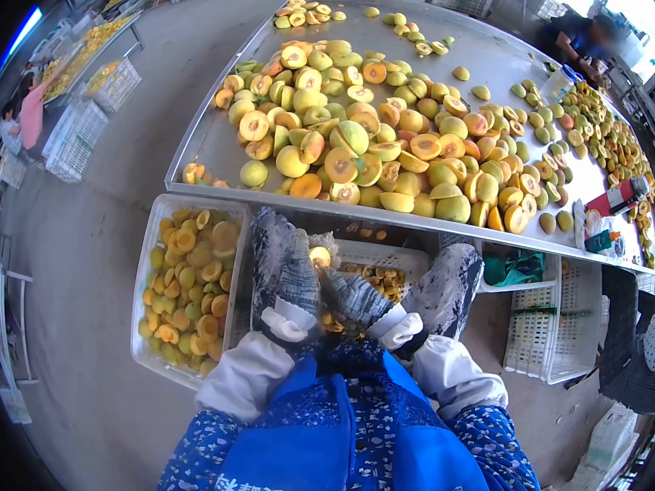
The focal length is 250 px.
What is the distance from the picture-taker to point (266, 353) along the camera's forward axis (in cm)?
32.1

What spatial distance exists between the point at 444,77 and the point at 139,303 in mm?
1214

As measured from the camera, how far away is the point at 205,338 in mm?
585

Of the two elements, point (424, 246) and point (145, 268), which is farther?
point (424, 246)

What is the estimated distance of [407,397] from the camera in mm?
239

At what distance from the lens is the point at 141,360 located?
1.944ft

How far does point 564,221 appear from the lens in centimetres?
45.9

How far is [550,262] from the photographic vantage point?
23.73 inches

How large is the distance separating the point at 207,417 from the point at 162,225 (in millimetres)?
692

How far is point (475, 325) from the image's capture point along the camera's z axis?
0.84m

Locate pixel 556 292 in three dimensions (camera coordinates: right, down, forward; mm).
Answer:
(735, 164, 552)

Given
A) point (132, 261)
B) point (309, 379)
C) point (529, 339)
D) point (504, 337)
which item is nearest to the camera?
point (309, 379)

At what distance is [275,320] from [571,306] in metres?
1.19

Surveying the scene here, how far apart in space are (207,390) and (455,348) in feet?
1.19

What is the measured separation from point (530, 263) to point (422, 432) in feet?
2.12

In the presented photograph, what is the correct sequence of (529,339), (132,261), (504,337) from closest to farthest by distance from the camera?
(529,339), (504,337), (132,261)

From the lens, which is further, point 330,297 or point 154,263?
point 154,263

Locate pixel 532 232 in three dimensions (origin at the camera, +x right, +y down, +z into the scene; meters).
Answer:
(0.517, -0.027, 0.484)

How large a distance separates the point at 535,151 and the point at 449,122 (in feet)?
1.22

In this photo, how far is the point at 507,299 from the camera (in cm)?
82.3

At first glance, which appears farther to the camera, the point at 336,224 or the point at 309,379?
the point at 336,224

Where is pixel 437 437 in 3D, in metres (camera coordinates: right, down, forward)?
(0.096, 0.178, 0.164)

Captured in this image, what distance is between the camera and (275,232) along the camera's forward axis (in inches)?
18.93
